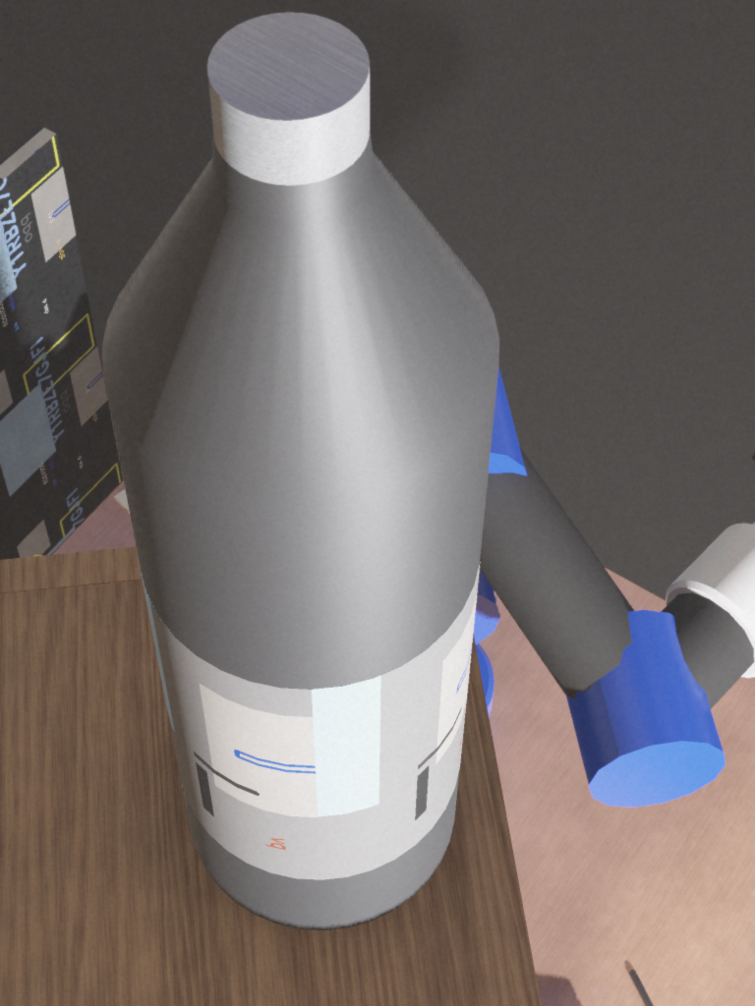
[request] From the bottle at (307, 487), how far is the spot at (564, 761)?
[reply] about 0.94 m
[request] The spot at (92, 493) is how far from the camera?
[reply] about 1.77 m
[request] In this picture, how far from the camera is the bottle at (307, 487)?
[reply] about 0.36 m
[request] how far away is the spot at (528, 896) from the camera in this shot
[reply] about 1.21 m
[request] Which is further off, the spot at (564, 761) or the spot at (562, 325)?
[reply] the spot at (562, 325)
